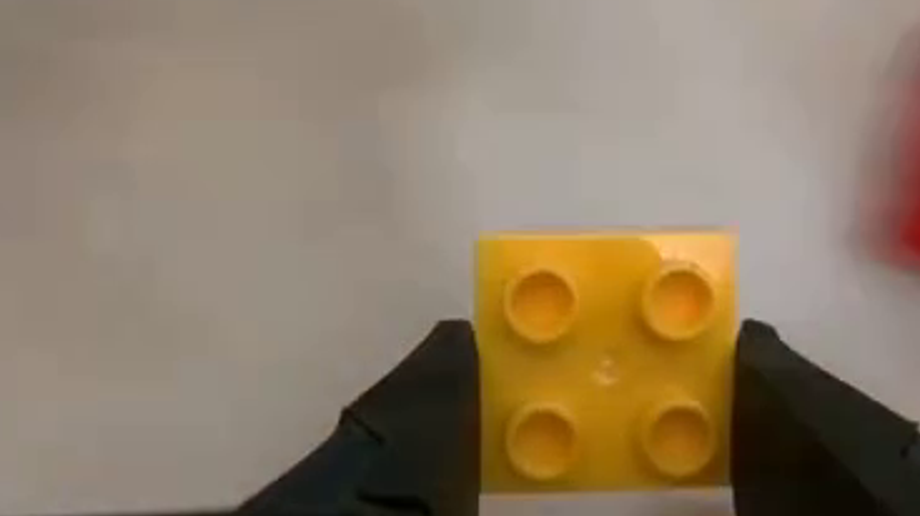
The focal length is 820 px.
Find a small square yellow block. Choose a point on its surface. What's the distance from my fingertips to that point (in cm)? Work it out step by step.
Where the fingertips would meet: pixel (622, 352), depth ≈ 10.9 cm
Small square yellow block: pixel (610, 361), depth ≈ 9.6 cm
Ahead = object depth − fingertip depth = 9.6 − 10.9 = -1.3 cm
Right of the fingertips ≈ -0.3 cm
Down from the fingertips ≈ -0.1 cm
Total distance = √(ahead² + right² + down²) = √((-1.3)² + (-0.3)² + (-0.1)²) = 1.3 cm
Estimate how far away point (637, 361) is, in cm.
9.6
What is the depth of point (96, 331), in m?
0.23
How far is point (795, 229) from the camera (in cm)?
21.6
